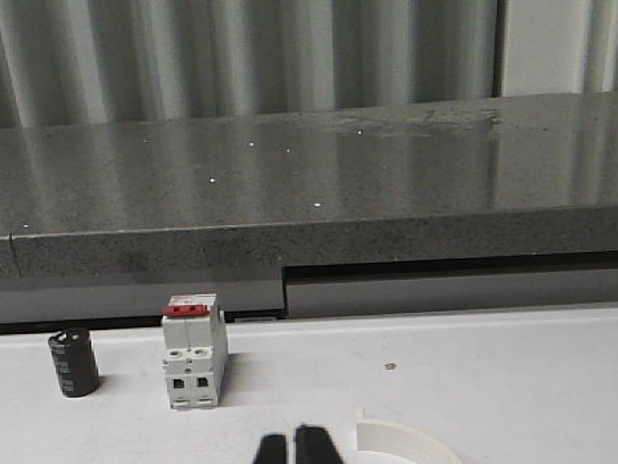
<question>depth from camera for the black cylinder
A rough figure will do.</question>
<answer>488 mm</answer>
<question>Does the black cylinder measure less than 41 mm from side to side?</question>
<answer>Yes</answer>
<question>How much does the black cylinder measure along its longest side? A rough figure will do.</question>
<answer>52 mm</answer>
